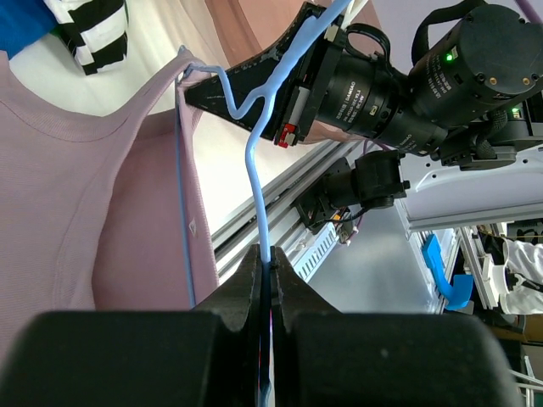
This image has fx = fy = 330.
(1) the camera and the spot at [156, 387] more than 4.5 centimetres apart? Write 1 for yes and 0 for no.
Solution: 0
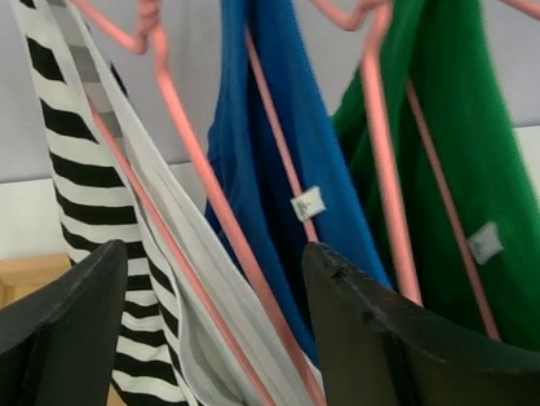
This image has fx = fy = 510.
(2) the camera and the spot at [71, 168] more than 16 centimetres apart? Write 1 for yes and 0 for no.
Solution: 1
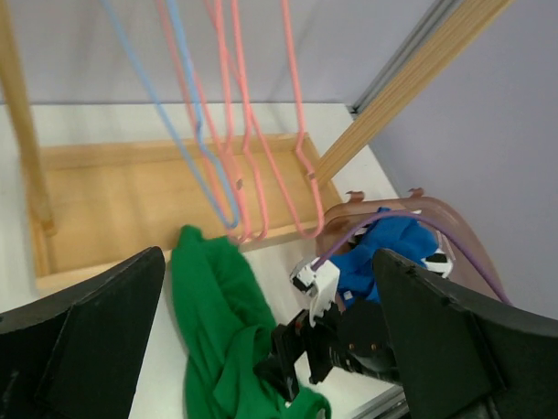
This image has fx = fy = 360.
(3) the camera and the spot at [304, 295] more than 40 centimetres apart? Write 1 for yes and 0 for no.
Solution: 1
